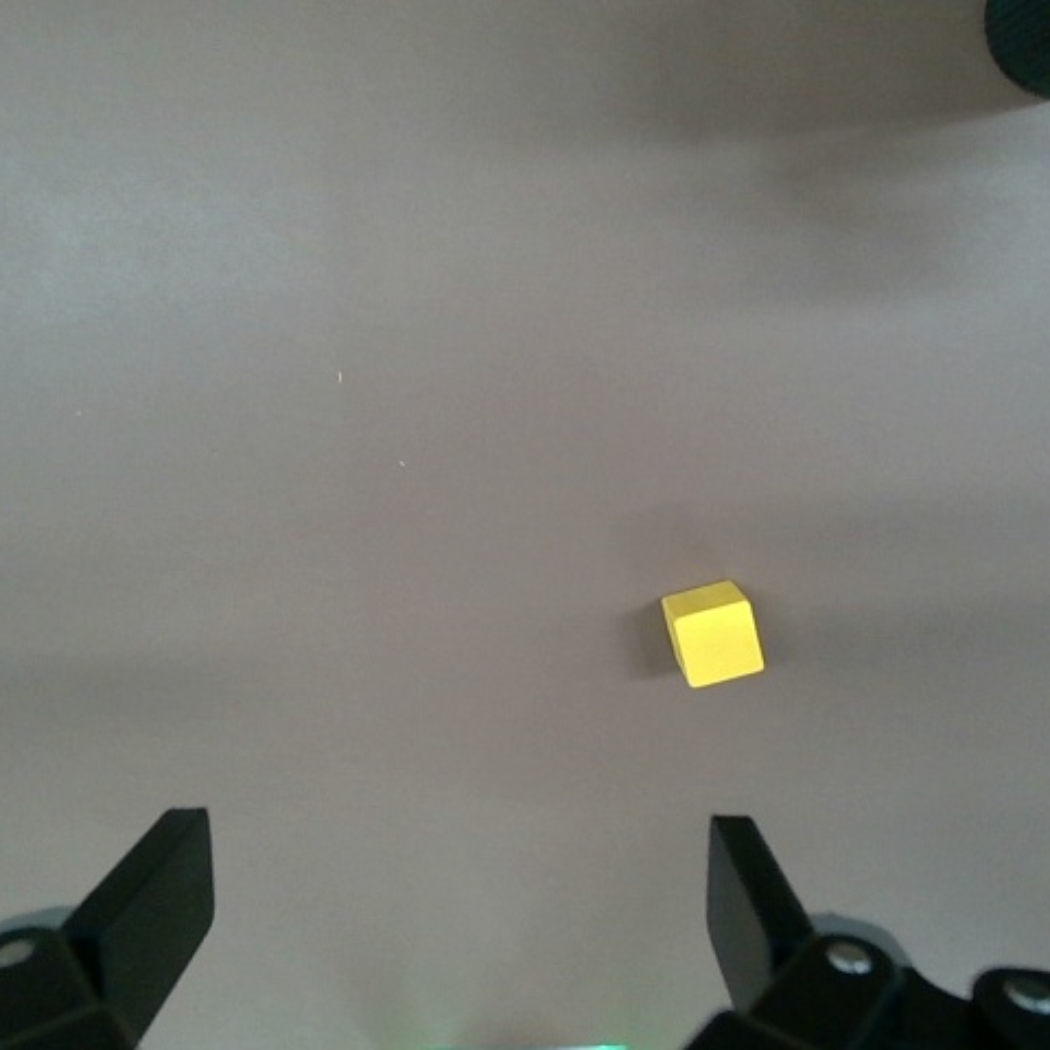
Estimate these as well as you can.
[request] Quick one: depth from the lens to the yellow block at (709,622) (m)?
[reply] 0.524
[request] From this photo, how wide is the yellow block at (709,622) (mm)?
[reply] 51
